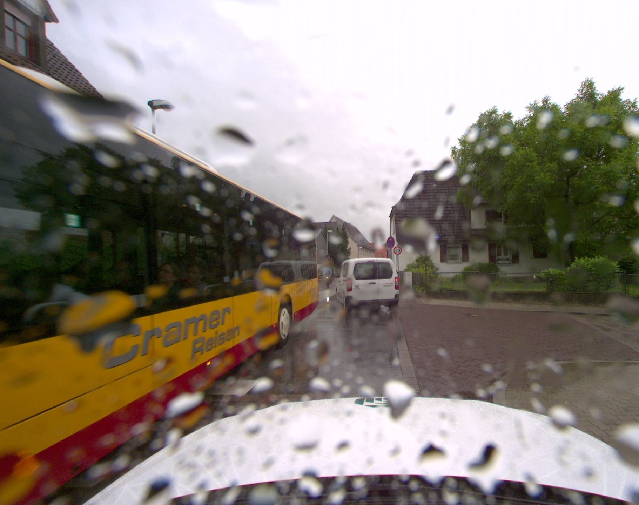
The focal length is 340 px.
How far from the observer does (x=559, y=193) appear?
18.2m

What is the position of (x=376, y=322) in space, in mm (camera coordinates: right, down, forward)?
(1839, 2125, 10274)

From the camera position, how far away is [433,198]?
85.9 ft

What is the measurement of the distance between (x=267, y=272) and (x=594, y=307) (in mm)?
12089

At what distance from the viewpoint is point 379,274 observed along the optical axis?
34.8ft

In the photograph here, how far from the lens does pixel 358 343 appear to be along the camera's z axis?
10223 millimetres

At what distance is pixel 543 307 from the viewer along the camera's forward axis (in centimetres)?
1152

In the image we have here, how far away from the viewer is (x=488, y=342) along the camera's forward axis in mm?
6415

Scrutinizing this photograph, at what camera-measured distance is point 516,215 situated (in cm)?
1946

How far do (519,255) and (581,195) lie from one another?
7.07 metres

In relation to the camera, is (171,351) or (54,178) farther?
(54,178)

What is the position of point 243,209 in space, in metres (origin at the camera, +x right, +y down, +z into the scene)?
(-1.04, -0.61, 5.27)

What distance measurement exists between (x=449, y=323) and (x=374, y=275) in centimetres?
281

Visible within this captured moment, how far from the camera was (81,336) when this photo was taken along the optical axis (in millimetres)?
2498

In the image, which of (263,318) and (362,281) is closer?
(263,318)

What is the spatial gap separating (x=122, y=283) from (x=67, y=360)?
2.65 feet

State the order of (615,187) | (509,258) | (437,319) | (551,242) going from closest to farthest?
(437,319), (615,187), (551,242), (509,258)

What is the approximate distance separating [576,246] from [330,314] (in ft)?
59.5

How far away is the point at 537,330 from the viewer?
7484 mm

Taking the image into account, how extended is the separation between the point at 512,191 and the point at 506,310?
800 centimetres

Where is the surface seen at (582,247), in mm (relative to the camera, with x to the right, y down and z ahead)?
(16303, -335, 18559)

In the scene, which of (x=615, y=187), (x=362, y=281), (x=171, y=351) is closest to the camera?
(x=171, y=351)

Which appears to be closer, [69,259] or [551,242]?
[69,259]
